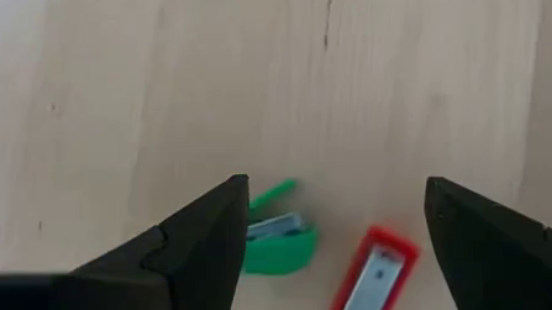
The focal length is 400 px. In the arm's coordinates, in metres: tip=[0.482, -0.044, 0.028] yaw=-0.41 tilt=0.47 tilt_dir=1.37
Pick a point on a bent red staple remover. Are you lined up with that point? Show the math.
Bent red staple remover: pixel (385, 256)
Spot straight below the gripper: (343, 189)
Offset right in the image ≈ 0.014 m
Offset up in the image ≈ -0.022 m
Image right, in the arm's axes = (cos(yaw), sin(yaw)) = (cos(-0.41), sin(-0.41)) = (0.917, -0.399)
Image up, in the arm's axes = (-sin(yaw), cos(yaw)) = (0.399, 0.917)
Move = offset right · image right + offset up · image up = 0.014 · (0.917, -0.399) + (-0.022) · (0.399, 0.917) = (0.004, -0.026) m
Target = tip + move = (0.482, -0.044) + (0.004, -0.026) = (0.486, -0.070) m
Distance to move = √(0.004² + (-0.026)²) = 0.026 m
Lined up (within 0.02 m)? 0.026 ≥ 0.02, so no
